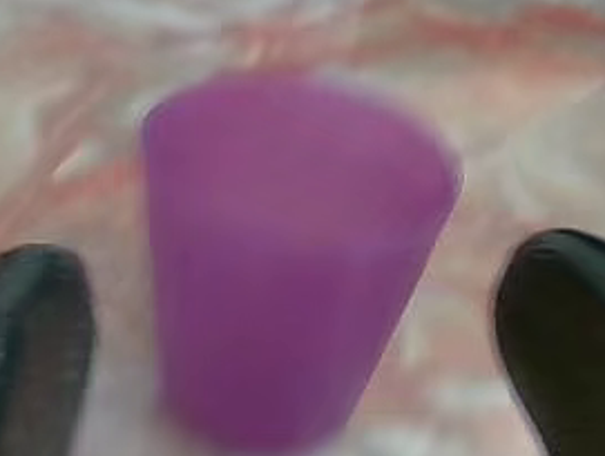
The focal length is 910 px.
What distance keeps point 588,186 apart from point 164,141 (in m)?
0.216

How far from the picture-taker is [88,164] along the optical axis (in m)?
0.333

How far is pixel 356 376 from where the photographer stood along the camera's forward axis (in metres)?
0.220

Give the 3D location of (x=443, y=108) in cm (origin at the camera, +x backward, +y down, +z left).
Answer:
(-40.9, -5.3, -6.2)

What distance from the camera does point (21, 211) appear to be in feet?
0.994

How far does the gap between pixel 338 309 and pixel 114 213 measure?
14.2cm

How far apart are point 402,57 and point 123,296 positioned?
23.0 centimetres

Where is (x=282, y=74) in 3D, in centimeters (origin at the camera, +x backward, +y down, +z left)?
(-41.7, -6.9, 0.9)

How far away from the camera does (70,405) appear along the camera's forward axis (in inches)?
3.71

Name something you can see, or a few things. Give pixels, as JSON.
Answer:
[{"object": "purple cup", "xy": [293, 255]}]

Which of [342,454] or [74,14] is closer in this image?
[342,454]

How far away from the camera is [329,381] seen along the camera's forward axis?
0.211 m

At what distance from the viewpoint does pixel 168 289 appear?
20.5 centimetres

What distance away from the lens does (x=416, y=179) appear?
210 mm

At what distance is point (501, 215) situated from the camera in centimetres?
34.1

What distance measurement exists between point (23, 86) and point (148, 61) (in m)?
0.060
